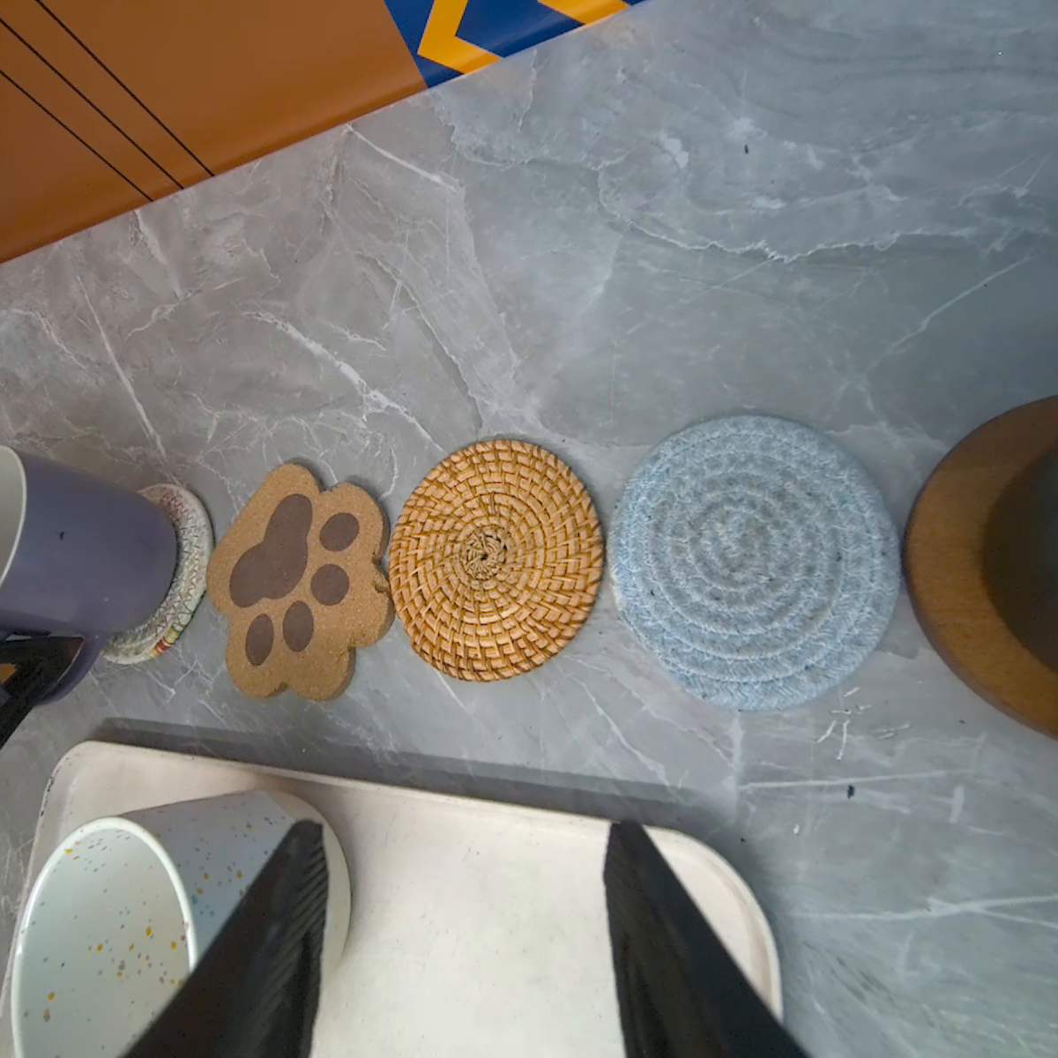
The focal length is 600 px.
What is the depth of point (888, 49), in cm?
26.6
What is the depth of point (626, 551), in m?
0.251
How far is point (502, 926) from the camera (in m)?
0.237
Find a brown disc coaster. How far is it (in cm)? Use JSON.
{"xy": [973, 641], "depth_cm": 19.3}
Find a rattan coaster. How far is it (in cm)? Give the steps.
Pixel: (497, 548)
Endpoints: (445, 459), (545, 660)
Size in the image = sqrt((545 - 445)^2 + (660 - 459)^2) = 225 px
Real size ≈ 10.5 cm
Depth = focal length * real size / size in the image = 600 * 10.5 / 225 = 28.0 cm
